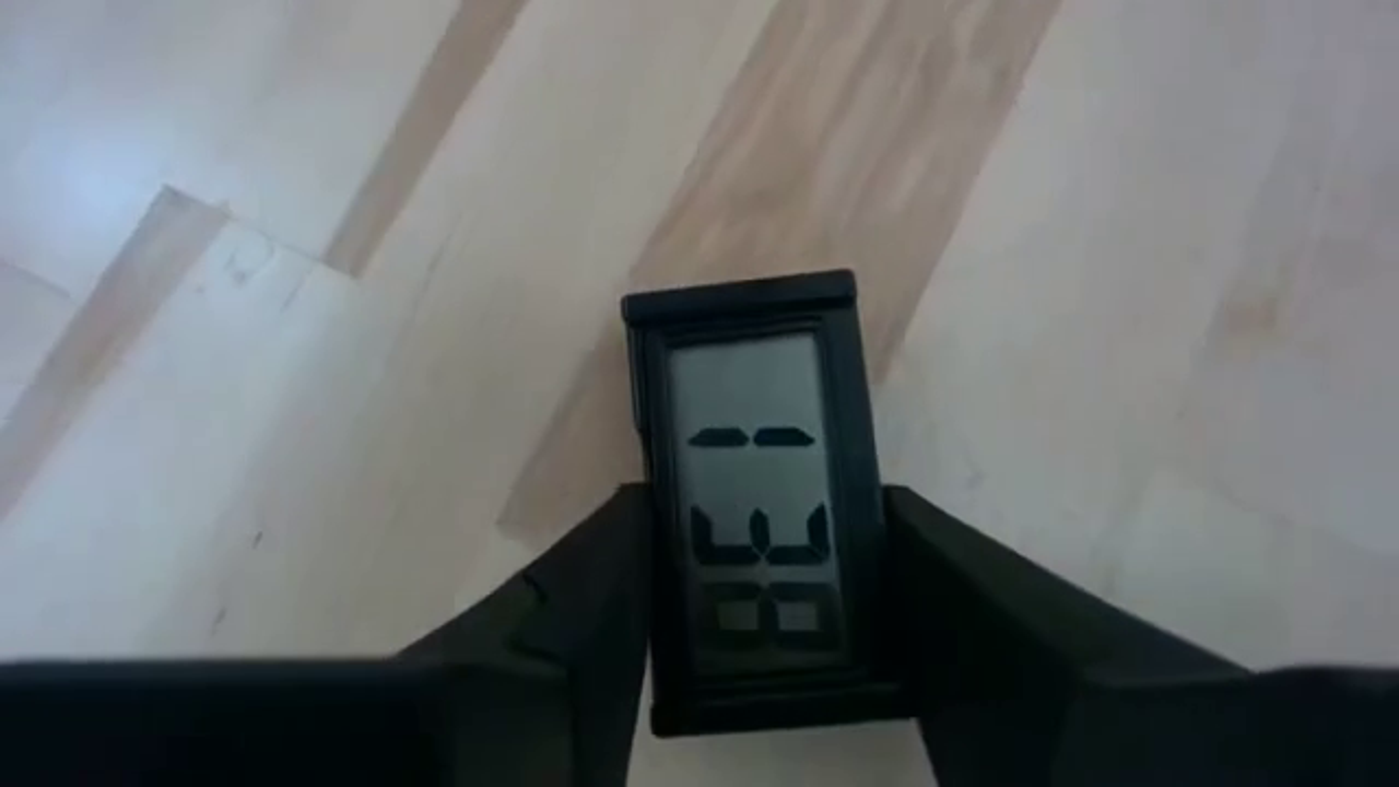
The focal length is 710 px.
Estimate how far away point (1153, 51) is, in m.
0.116
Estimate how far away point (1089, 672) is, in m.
0.057
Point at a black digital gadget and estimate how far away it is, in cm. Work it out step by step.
Pixel: (750, 392)
Opposite edges: (734, 283), (780, 725)
Size in the image = √((780 - 734)² + (725 - 283)²) = 444 px
True size ≈ 5.8 cm
Distance from the camera = focal length × true size / size in the image = 710 × 5.8 / 444 = 9.3 cm
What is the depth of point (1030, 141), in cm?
11.4
